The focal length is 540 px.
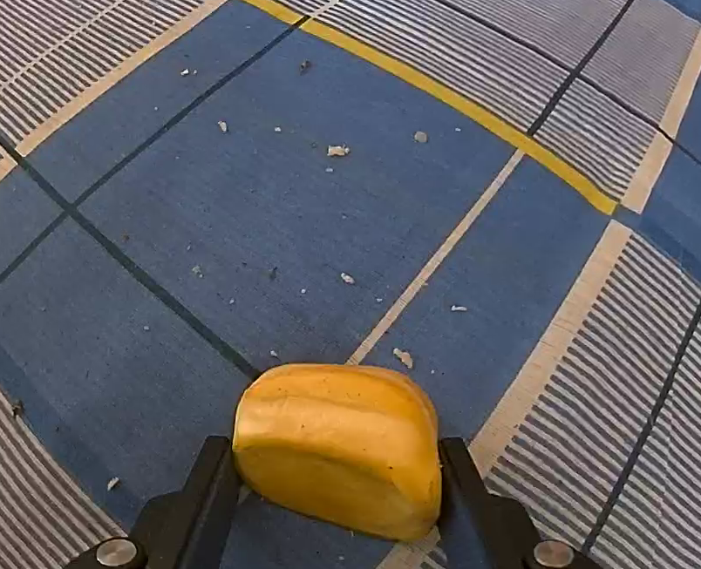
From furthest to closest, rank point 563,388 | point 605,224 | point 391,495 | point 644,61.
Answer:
point 644,61 > point 605,224 > point 563,388 > point 391,495

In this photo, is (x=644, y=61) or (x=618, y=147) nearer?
(x=618, y=147)

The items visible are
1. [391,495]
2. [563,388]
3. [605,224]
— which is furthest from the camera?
[605,224]

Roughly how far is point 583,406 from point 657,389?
2.6cm

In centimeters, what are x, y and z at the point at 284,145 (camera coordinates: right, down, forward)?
(-2.0, -4.2, 15.9)

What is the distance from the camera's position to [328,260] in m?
0.14

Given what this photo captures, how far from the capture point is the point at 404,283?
0.463ft

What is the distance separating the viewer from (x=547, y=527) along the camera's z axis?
11.4 cm

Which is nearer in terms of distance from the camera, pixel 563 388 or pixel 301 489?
pixel 301 489

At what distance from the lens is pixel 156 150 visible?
0.16 m

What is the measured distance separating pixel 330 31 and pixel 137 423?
0.486 feet

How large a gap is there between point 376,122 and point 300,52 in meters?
0.04

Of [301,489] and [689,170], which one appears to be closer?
[301,489]

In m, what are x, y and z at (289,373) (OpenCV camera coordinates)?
(-0.013, 0.019, 0.111)

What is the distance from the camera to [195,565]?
0.08 metres

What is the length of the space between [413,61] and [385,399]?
0.13 meters

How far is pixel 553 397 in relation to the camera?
0.424 feet

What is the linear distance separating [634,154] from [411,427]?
132mm

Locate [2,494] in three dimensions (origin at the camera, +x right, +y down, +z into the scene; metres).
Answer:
(-0.090, 0.053, 0.109)

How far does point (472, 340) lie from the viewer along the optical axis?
0.14 metres

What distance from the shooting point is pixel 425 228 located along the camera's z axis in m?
0.15

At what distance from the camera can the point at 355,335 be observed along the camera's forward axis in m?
0.13

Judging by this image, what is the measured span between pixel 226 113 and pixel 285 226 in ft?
0.16
